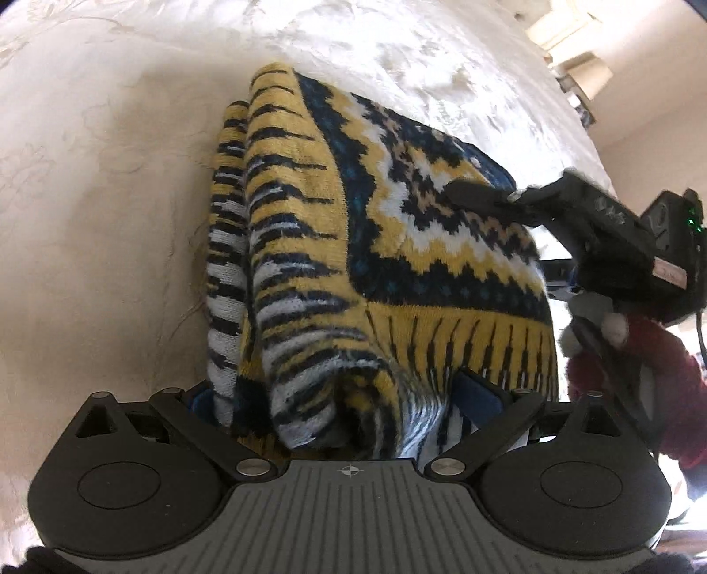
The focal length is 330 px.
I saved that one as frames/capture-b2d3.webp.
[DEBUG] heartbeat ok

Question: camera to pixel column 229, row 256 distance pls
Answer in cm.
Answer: 11 centimetres or so.

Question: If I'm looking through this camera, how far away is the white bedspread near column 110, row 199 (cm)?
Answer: It's 10 centimetres away.

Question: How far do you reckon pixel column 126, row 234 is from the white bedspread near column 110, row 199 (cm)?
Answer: About 2 centimetres.

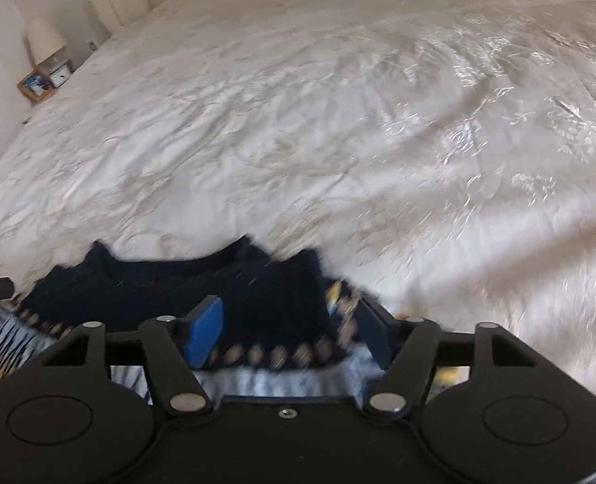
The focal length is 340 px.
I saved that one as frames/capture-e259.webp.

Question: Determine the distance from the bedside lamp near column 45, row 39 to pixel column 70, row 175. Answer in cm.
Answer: Around 141 centimetres, point to point.

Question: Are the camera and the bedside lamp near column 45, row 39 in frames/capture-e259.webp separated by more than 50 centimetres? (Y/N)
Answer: Y.

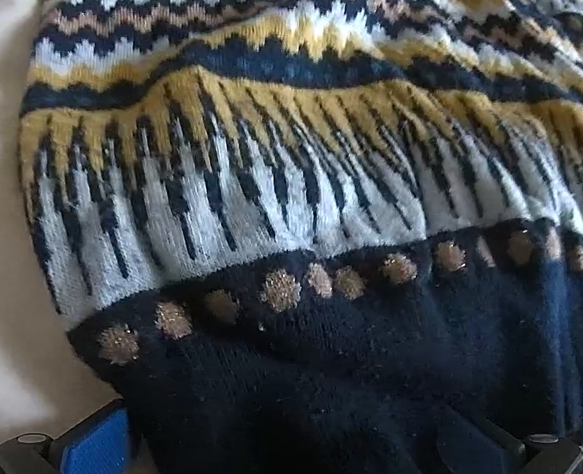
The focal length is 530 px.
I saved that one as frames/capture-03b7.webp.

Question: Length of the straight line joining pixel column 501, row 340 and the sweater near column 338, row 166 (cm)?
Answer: Straight line: 8 centimetres.

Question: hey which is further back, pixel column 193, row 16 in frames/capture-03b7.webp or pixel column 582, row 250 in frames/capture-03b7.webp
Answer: Pixel column 193, row 16 in frames/capture-03b7.webp is deeper.

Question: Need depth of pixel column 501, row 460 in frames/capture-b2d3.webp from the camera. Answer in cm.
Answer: Roughly 6 centimetres from the viewpoint.

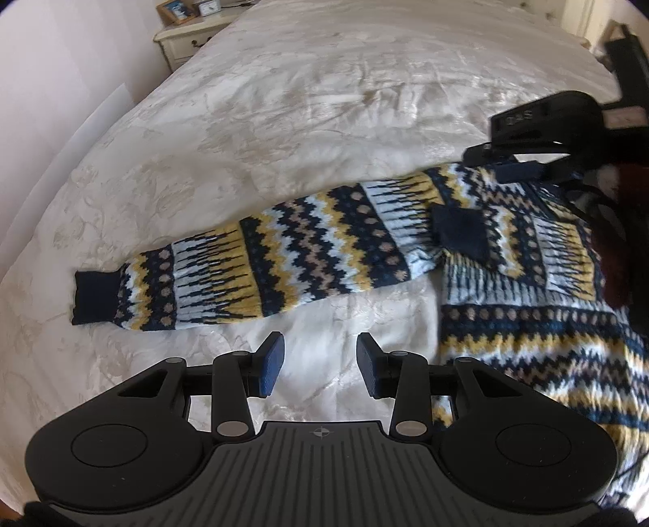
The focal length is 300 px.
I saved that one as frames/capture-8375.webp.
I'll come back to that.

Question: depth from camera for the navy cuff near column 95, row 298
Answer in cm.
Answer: Close to 27 centimetres.

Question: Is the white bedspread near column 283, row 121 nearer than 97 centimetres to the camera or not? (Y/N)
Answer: Y.

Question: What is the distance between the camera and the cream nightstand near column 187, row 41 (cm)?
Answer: It's about 107 centimetres away.

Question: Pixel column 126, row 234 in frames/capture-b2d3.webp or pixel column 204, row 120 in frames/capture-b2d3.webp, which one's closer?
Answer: That's pixel column 126, row 234 in frames/capture-b2d3.webp.

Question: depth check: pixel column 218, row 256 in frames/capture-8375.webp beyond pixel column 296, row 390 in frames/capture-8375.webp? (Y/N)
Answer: Y.

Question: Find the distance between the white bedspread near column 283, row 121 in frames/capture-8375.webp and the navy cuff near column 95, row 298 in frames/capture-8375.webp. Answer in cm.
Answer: Straight line: 35 centimetres.

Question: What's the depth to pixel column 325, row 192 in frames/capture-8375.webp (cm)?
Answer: It's about 33 centimetres away.

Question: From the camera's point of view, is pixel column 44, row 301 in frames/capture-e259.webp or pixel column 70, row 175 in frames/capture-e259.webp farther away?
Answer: Pixel column 70, row 175 in frames/capture-e259.webp sits farther back.

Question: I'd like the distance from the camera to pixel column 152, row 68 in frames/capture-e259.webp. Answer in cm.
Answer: Depth: 65 centimetres.

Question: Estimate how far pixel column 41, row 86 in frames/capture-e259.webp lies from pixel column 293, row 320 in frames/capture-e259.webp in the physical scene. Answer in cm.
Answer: roughly 184 centimetres

